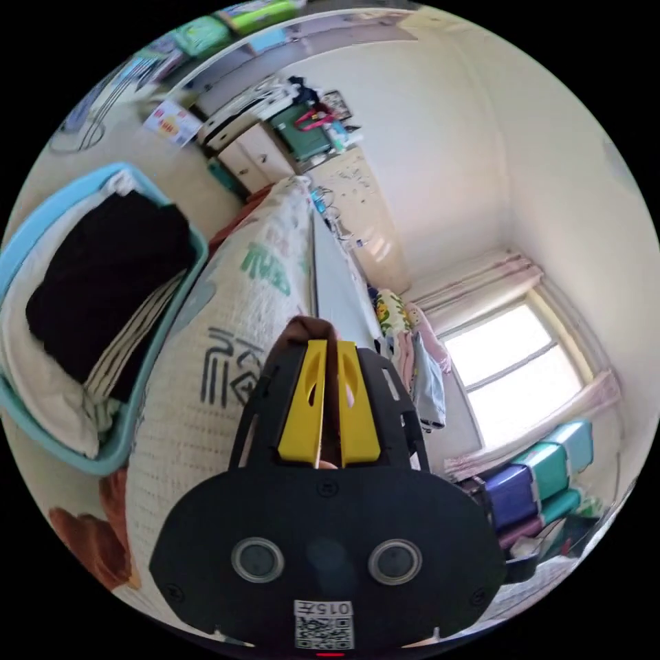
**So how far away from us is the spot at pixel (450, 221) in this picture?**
about 1.92 meters

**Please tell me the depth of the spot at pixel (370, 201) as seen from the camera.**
about 1.73 meters

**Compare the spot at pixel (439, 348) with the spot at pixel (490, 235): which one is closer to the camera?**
the spot at pixel (439, 348)

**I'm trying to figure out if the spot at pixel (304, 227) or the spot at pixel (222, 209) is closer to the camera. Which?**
the spot at pixel (304, 227)

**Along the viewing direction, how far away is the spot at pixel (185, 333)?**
about 0.16 meters

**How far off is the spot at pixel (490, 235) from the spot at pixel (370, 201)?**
about 1.87 meters

